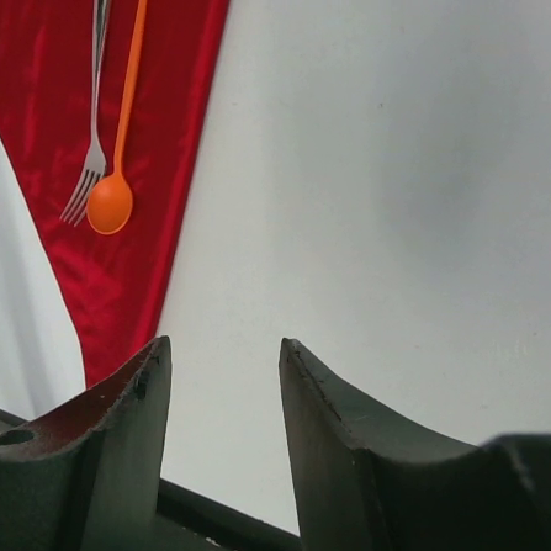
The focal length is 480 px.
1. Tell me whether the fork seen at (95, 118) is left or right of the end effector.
Left
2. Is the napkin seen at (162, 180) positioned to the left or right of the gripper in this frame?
Left
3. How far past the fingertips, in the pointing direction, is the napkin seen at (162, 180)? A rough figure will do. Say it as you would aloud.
Nineteen centimetres
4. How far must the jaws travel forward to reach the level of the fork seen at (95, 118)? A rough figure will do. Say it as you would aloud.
Twenty-five centimetres
